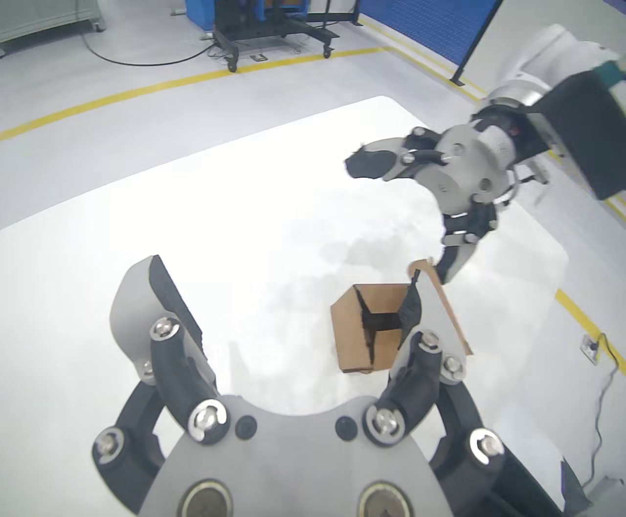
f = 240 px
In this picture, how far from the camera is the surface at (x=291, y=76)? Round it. That's 1.82m.
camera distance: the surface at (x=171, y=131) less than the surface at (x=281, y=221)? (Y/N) N
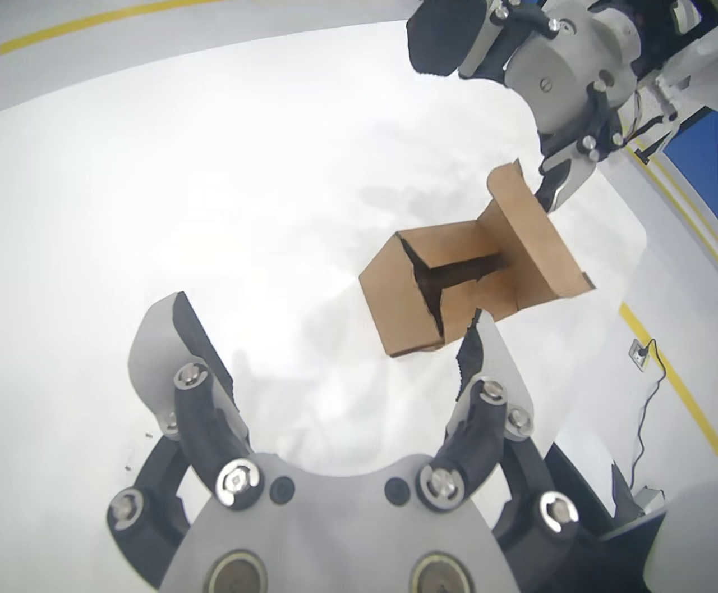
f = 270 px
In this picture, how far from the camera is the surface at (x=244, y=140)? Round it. That's 0.27m.
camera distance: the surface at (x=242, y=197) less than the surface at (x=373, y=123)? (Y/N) Y
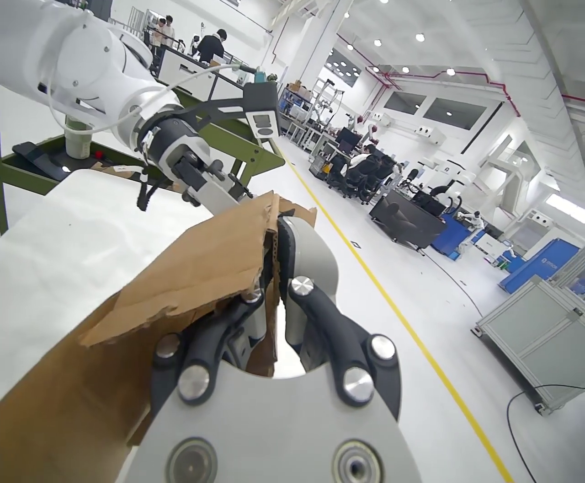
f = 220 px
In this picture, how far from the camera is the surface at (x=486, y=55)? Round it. That's 4.72m.
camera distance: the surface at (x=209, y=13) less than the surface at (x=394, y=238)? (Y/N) N
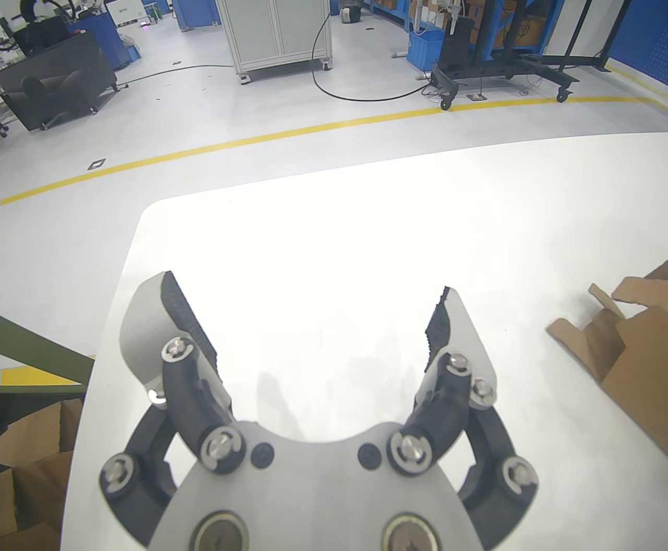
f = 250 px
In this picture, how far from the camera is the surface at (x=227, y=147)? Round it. That's 1.70m.
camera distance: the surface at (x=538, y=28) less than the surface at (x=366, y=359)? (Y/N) N
